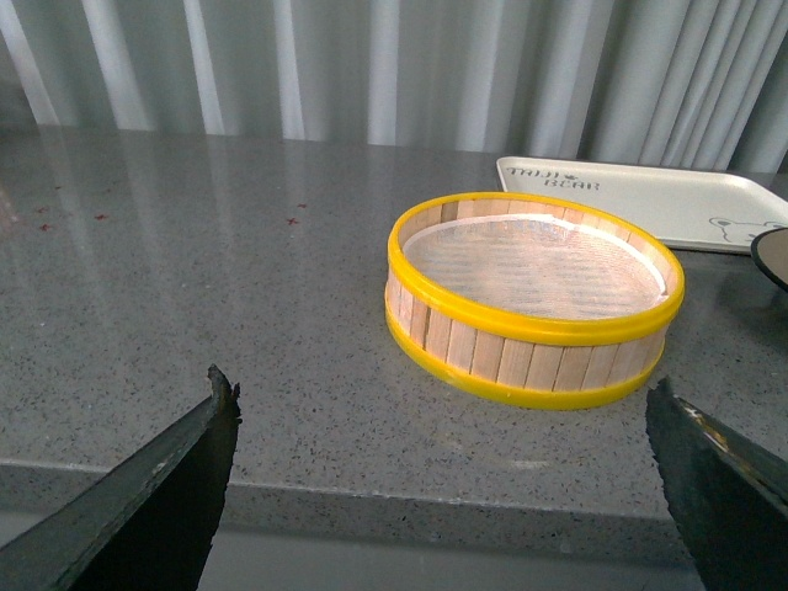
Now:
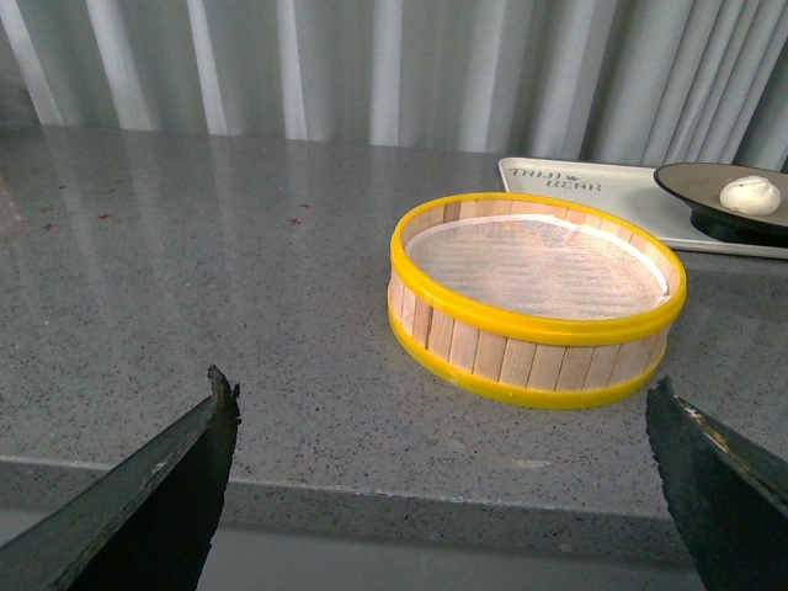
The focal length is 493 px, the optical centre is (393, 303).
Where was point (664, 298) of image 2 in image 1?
[662, 298]
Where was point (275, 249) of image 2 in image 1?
[272, 249]
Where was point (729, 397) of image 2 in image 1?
[727, 396]
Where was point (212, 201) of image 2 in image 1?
[209, 201]
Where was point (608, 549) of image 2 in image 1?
[607, 550]
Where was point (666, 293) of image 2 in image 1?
[664, 293]
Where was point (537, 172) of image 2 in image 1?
[535, 172]
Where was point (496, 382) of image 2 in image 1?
[494, 382]
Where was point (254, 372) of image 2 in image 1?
[250, 373]
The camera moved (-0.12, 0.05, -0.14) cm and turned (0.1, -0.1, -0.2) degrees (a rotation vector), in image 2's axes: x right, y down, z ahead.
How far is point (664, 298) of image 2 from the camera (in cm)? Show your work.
Match in image 1: (662, 298)
Lens distortion: small
Corrected for the turn = (662, 298) rotated by (-0.1, 0.1, 0.2) degrees = (663, 300)
Parallax in y = 300 - 298 = 2 px, too small to triangulate
Estimated depth ≈ 35.1 cm
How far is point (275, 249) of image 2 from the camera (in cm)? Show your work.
Match in image 1: (272, 249)
Lens distortion: small
Corrected for the turn = (272, 249) rotated by (-0.1, 0.1, 0.2) degrees = (273, 249)
Parallax in x = 273 - 275 = -2 px, too small to triangulate
Estimated depth ≈ 48.9 cm
